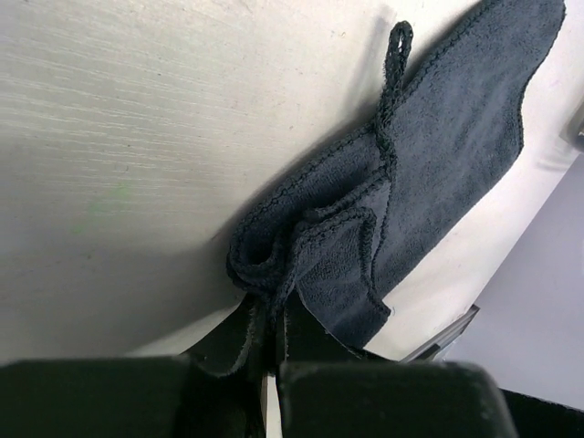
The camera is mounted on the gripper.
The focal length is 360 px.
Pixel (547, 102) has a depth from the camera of 28.8 cm.
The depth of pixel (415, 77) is 13.4 cm.
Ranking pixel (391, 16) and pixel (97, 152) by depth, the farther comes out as pixel (391, 16).
